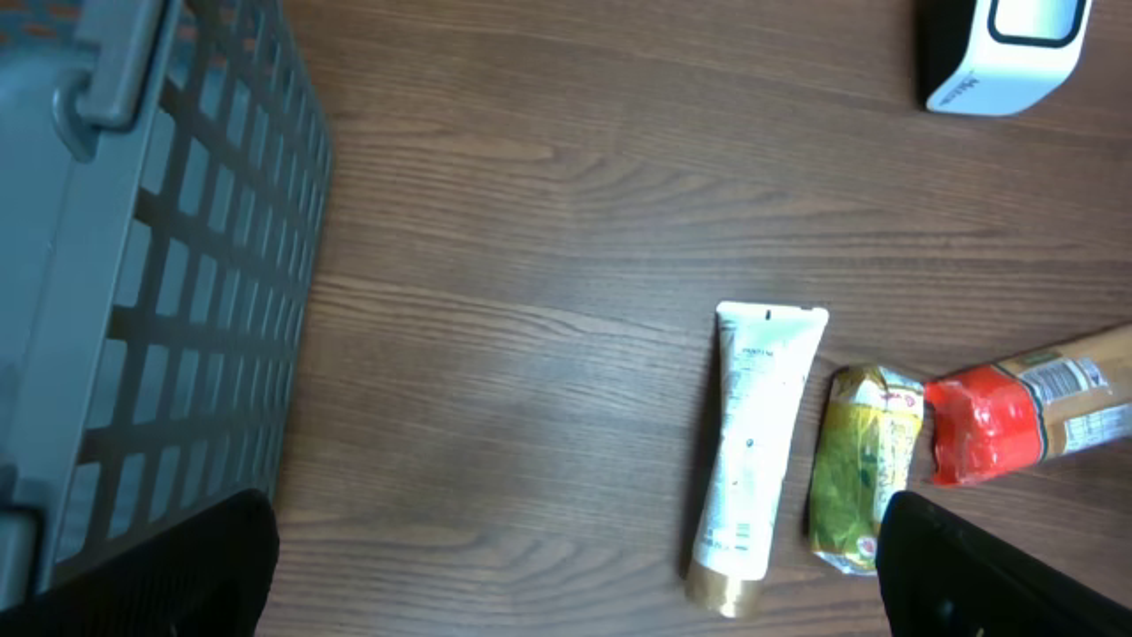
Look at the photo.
Input: How far from the camera would you say the packet located at column 874, row 409 is? Give it in m.
Output: 0.387 m
Input: From the camera, how far is the tube located at column 768, row 333? Give it in m.
Output: 0.397 m
Input: What's the physical length of the packet located at column 874, row 409? Give it in m.
Output: 0.139 m
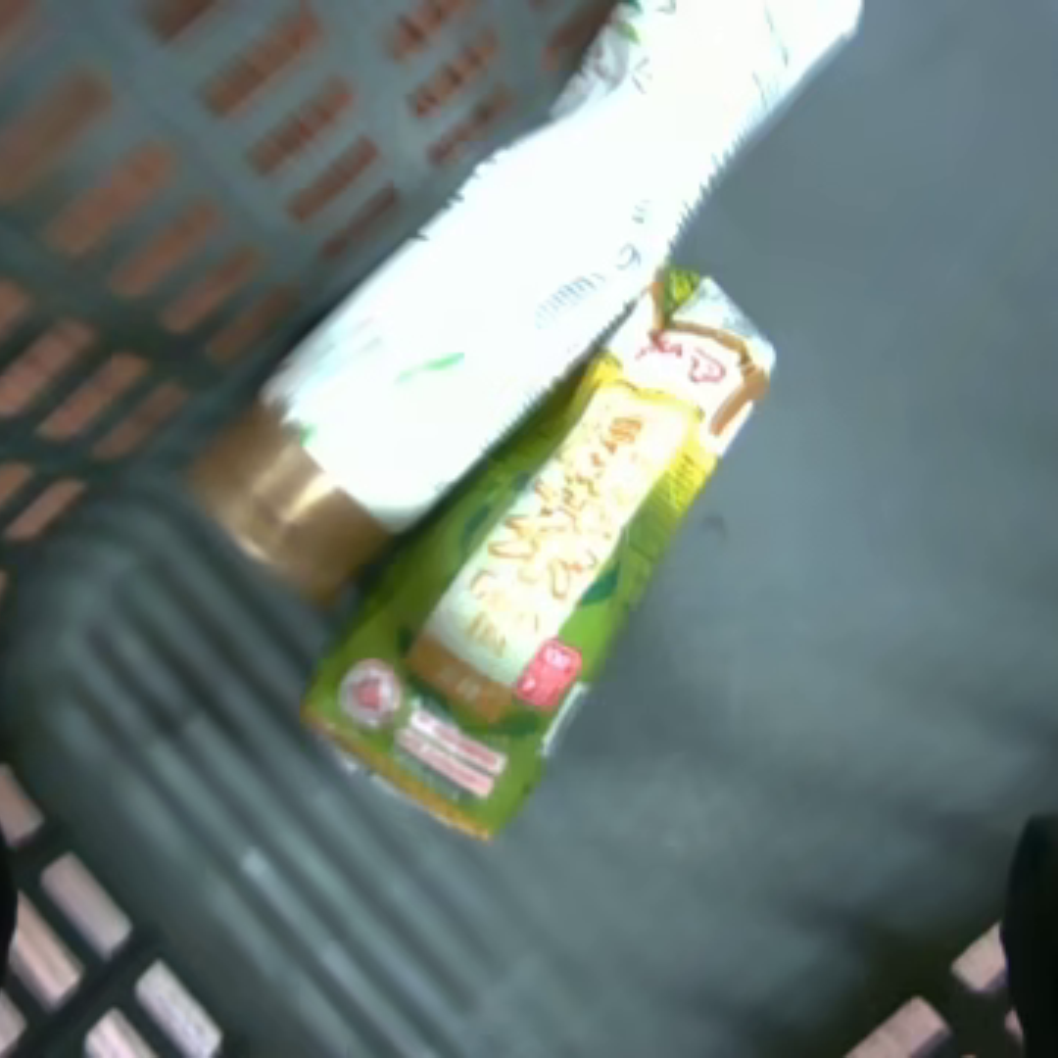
Input: How far from the camera would you say the green packet is? Give it in m.
Output: 0.205 m
Input: What's the physical length of the green packet? Give it in m.
Output: 0.139 m
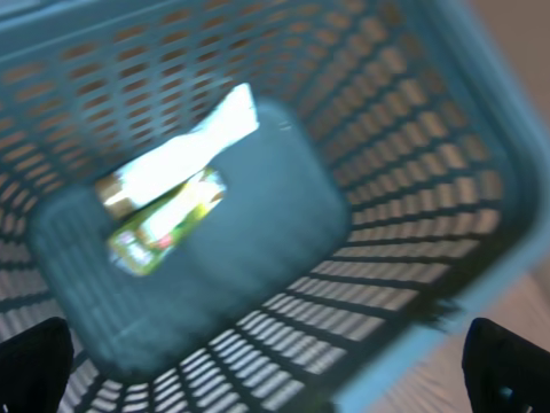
Input: How far from the camera would you say the green packet is? Give it in m.
Output: 0.384 m
